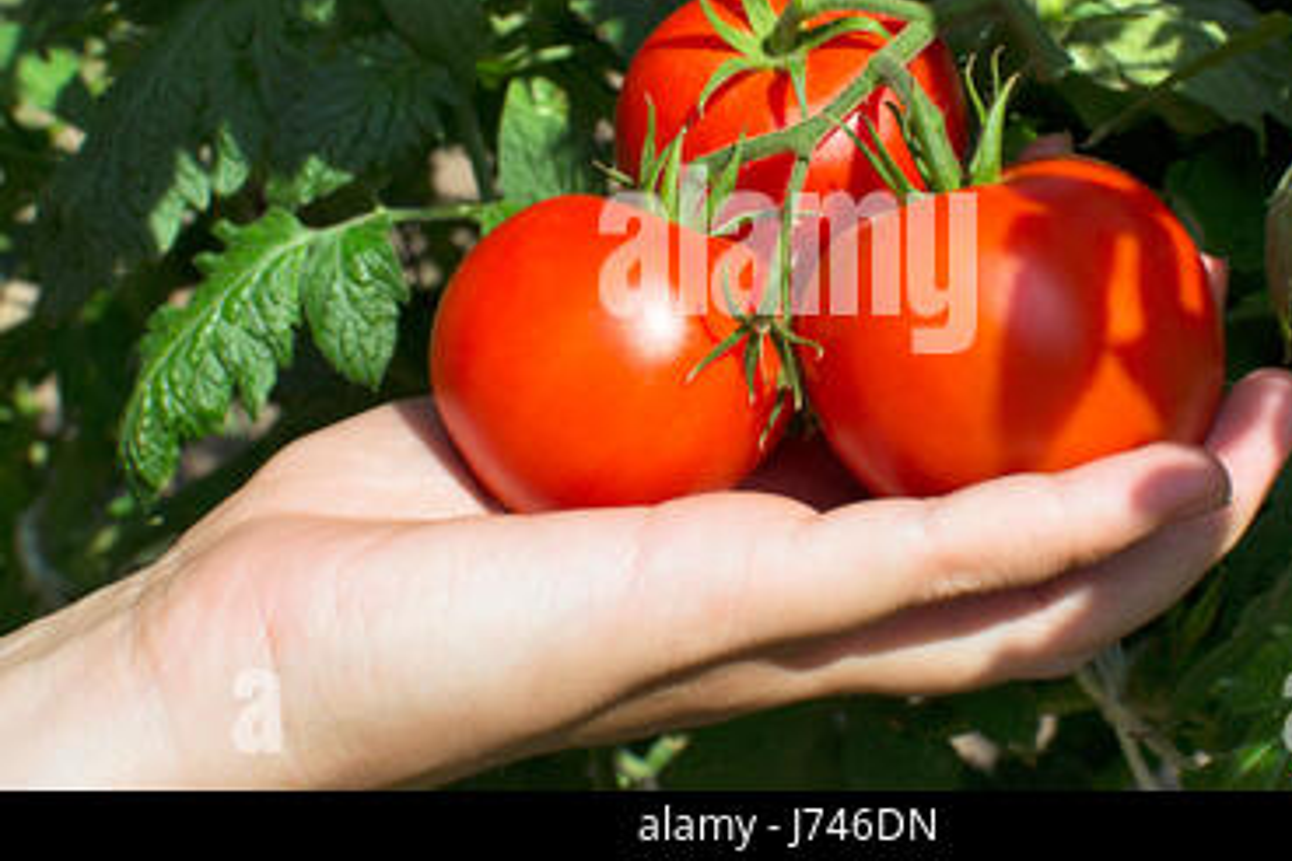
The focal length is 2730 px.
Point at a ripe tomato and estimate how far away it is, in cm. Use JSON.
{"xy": [1017, 330], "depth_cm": 43.0}
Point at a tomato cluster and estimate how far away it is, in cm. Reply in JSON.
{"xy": [852, 313], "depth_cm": 43.6}
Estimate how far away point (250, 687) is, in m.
0.446
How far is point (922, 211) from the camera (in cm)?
43.1
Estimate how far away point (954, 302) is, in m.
0.432
